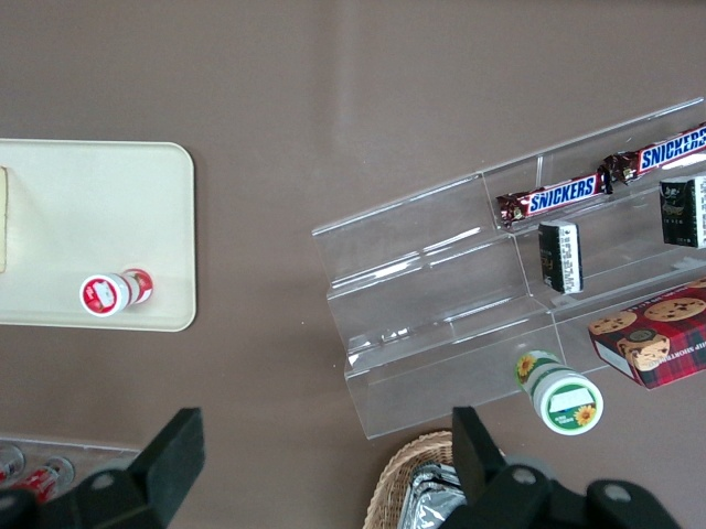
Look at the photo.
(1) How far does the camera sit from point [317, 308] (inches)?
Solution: 23.4 inches
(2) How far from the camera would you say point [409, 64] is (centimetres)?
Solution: 54.6 centimetres
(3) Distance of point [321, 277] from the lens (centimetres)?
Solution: 58.9 centimetres
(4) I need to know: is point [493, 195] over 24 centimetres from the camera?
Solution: Yep
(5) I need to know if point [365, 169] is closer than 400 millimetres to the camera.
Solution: Nope
